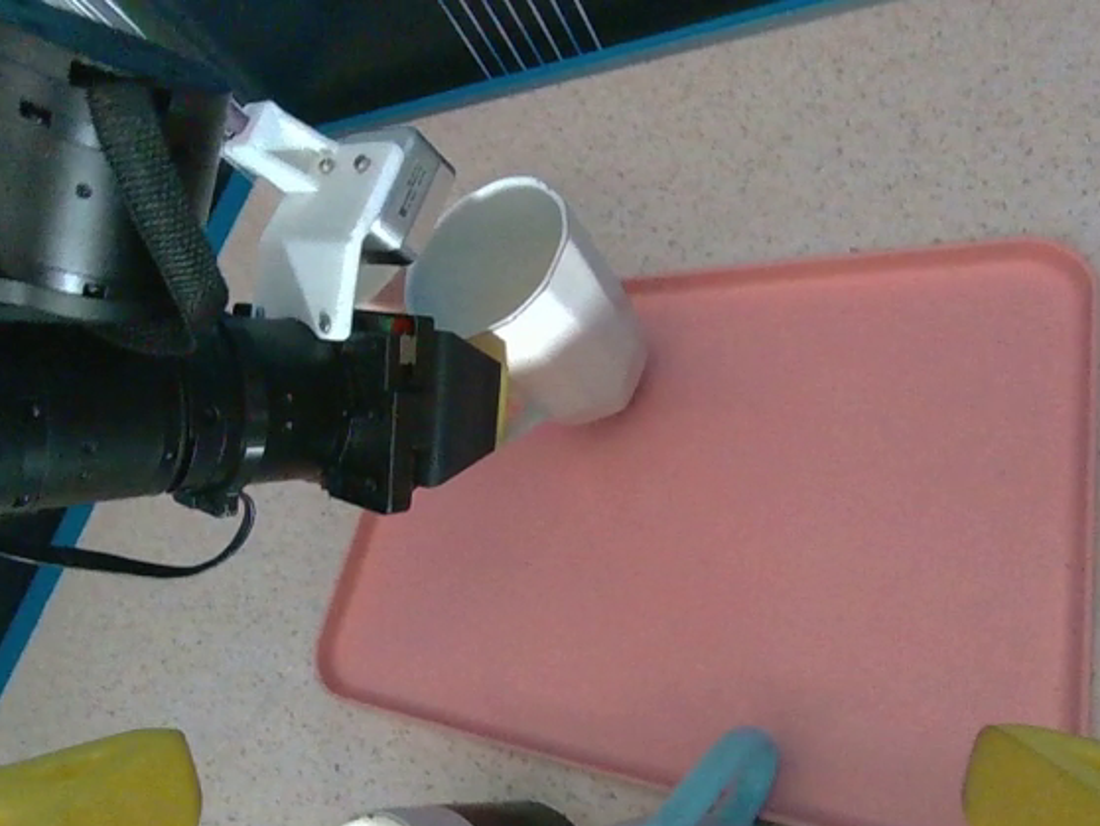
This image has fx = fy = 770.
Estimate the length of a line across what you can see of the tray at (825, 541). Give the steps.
Actual size ≈ 26.2 cm
Opposite edges: (679, 774), (814, 261)
Size in the image = √((814 − 679)² + (774 − 261)²) = 530 px
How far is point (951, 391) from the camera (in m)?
0.343
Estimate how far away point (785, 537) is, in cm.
35.3
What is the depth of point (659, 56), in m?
0.556
